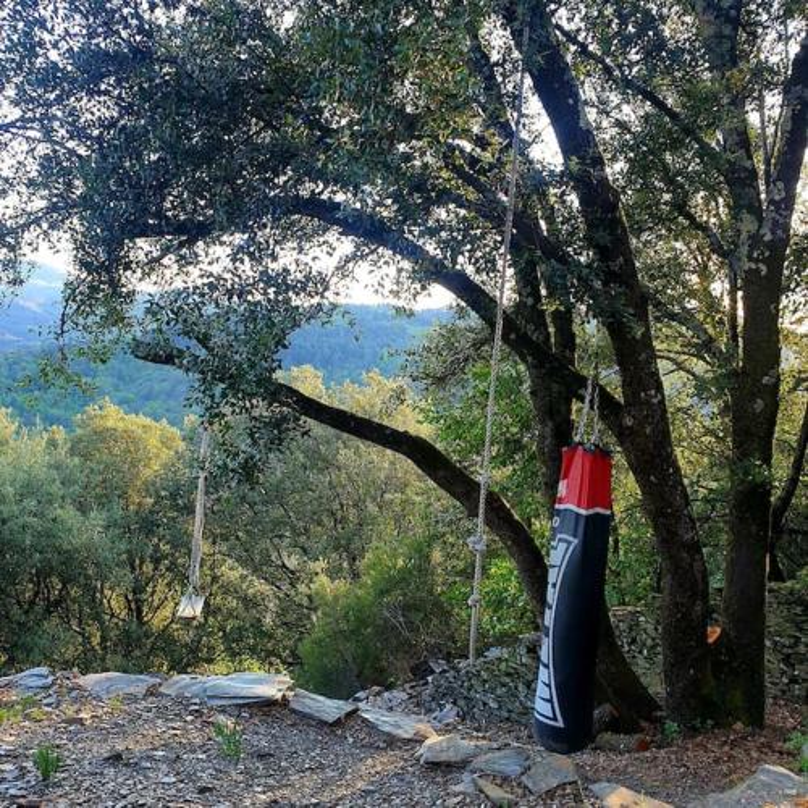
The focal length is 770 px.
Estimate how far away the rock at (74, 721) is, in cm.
479.7
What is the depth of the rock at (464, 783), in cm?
383.6
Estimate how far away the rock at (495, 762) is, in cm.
407.4
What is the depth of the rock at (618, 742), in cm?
555.1
